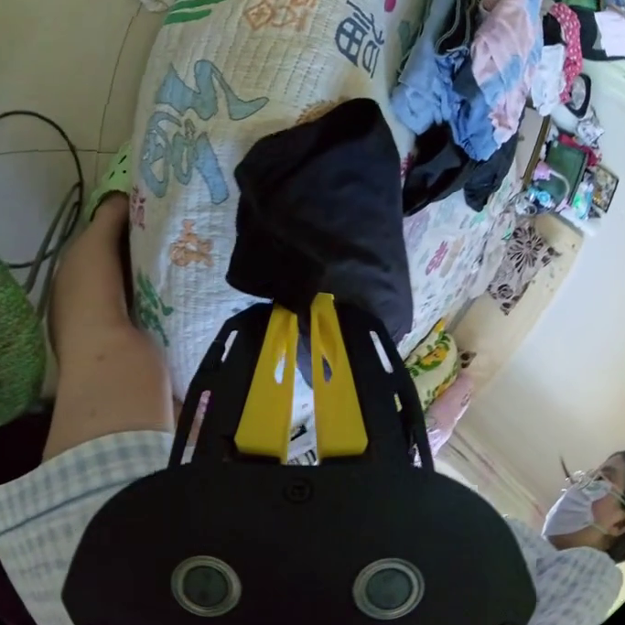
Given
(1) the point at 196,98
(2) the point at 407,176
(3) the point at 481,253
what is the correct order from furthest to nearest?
1. (3) the point at 481,253
2. (2) the point at 407,176
3. (1) the point at 196,98

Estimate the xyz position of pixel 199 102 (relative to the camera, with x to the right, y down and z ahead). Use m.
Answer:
(-0.110, -0.201, 0.180)

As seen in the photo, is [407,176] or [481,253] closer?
[407,176]

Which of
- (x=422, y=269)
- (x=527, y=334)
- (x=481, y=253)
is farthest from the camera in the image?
(x=527, y=334)

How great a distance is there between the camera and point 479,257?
126.1 centimetres

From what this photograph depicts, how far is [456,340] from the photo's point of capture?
198.2 centimetres

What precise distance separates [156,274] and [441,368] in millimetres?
1552

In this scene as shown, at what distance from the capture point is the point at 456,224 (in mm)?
689

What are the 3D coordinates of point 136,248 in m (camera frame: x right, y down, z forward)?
(-0.248, -0.086, 0.304)

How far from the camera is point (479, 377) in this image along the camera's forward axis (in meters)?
1.938

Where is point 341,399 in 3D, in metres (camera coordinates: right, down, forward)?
(0.009, 0.027, 0.077)

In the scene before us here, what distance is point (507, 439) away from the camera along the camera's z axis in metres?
1.815

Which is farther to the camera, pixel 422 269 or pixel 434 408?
pixel 434 408

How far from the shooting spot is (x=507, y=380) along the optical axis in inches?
70.50

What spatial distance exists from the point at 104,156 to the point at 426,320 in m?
1.340

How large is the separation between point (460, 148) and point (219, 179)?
1.292 feet

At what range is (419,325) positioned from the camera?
43.42 inches

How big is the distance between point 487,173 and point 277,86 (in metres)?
0.523

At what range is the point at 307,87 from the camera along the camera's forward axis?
183mm

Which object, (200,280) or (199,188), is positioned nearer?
(199,188)

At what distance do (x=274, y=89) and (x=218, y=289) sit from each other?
220 mm

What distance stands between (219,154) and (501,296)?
6.546 feet

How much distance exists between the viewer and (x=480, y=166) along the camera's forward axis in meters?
0.409
